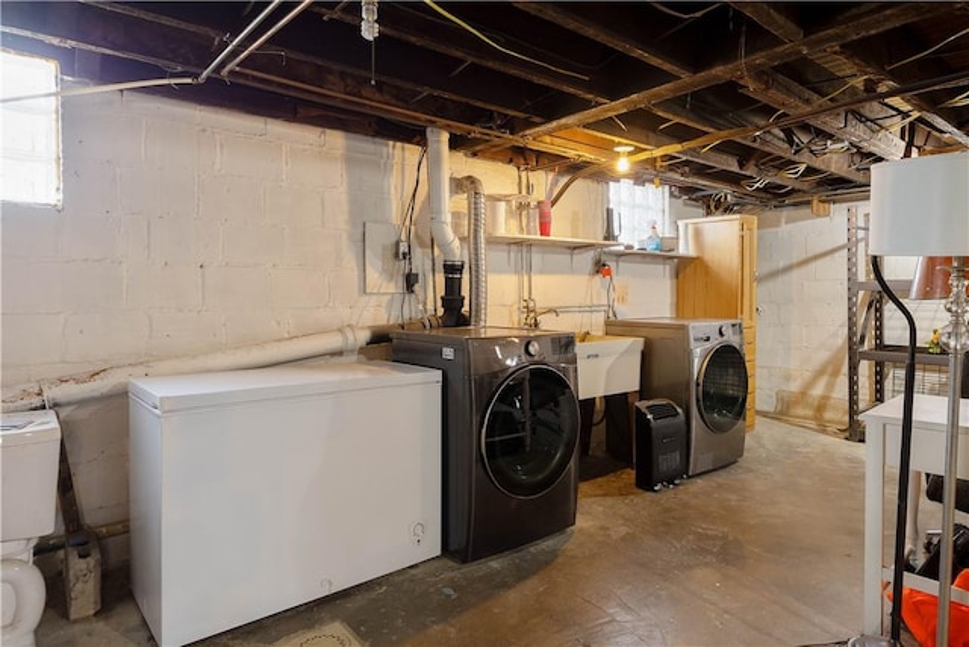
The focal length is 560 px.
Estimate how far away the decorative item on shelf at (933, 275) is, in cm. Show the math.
Endpoints: (931, 256), (930, 300)
Physical size ≈ 14.1 cm
Size in the image = √((931 − 930)² + (300 − 256)²) = 44 px
Depth = focal length × physical size / size in the image = 560 × 14.1 / 44 = 179.5 cm
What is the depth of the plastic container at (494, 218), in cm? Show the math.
Endpoints: (496, 201), (496, 236)
Physical size ≈ 20.8 cm
Size in the image = 236 − 201 = 35 px
Depth = focal length × physical size / size in the image = 560 × 20.8 / 35 = 332.8 cm
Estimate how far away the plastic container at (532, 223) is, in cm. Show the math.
Endpoints: (530, 206), (532, 236)
Physical size ≈ 19.3 cm
Size in the image = √((532 − 530)² + (236 − 206)²) = 30 px
Depth = focal length × physical size / size in the image = 560 × 19.3 / 30 = 360.3 cm
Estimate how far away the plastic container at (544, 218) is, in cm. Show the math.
Endpoints: (545, 199), (545, 236)
Physical size ≈ 23.9 cm
Size in the image = 236 − 199 = 37 px
Depth = focal length × physical size / size in the image = 560 × 23.9 / 37 = 361.7 cm
